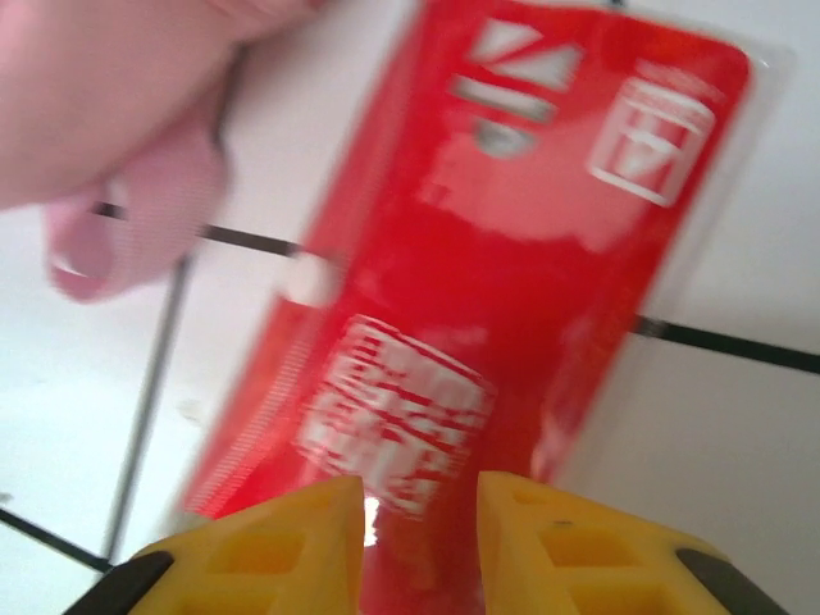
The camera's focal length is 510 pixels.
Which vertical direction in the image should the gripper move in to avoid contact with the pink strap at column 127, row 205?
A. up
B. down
B
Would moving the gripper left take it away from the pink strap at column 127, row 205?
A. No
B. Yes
A
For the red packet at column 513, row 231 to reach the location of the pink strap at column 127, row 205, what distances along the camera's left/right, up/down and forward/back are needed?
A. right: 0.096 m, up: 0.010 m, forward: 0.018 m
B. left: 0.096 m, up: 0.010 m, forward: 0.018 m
B
